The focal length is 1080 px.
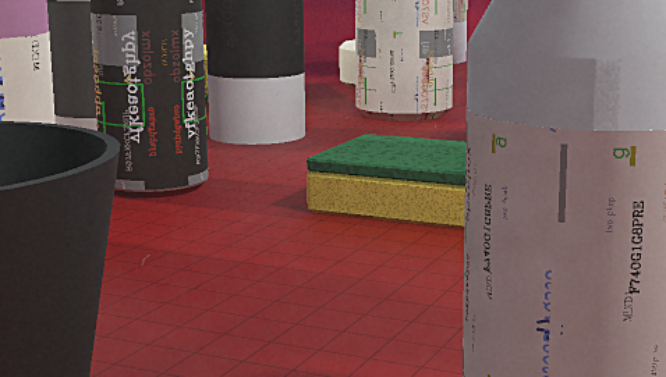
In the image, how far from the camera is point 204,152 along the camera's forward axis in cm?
53.6

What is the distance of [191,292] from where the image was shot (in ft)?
1.271

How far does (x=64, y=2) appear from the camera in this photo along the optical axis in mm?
646

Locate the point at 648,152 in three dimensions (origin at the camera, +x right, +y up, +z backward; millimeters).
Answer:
(63, 7, -212)

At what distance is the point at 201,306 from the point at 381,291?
0.064 metres

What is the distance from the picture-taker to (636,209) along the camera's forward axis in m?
0.215

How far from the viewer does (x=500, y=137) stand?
0.224m

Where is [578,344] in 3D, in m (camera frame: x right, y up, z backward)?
(0.051, -0.033, -0.223)

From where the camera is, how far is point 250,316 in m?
0.363

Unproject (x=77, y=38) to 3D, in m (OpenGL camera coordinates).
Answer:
(-0.153, 0.090, -0.650)

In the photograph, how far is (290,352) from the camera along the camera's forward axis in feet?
1.087

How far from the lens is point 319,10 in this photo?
1.746m

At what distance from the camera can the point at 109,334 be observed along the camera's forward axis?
1.145ft
